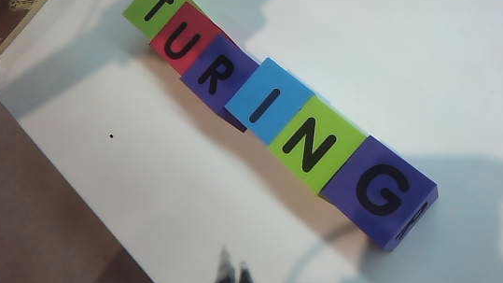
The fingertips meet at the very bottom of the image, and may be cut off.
### If the end effector travels 0.06m straight along where it's pointed, does it stop short of the purple block seen at (x=378, y=190)? Reply YES or NO.
YES

### Which direction, left or right, aligns the end effector with the purple block seen at (x=378, y=190)?
Easy: right.

### Figure out the distance from the fingertips to the blue block seen at (x=271, y=98).
Close to 0.218m.

